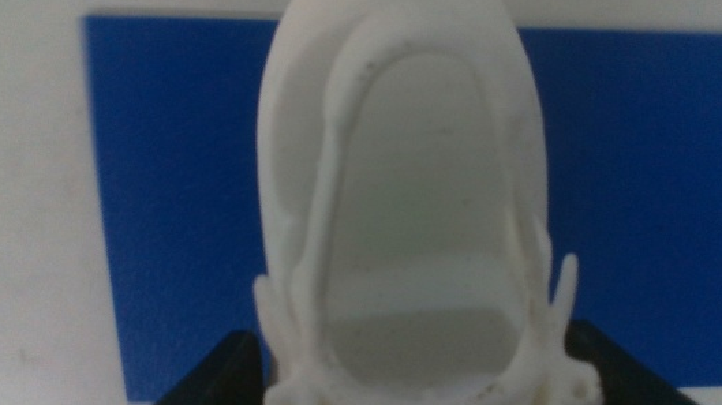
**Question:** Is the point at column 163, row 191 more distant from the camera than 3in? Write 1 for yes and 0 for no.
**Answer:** 1

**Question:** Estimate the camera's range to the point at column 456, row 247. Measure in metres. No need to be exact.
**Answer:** 0.14

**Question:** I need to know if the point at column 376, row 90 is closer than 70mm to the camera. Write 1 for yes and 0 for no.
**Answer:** 0

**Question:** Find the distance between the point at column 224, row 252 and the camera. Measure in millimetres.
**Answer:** 152

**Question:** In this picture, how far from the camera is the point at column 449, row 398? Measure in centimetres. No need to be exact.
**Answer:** 13

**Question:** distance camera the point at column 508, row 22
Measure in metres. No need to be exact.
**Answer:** 0.13

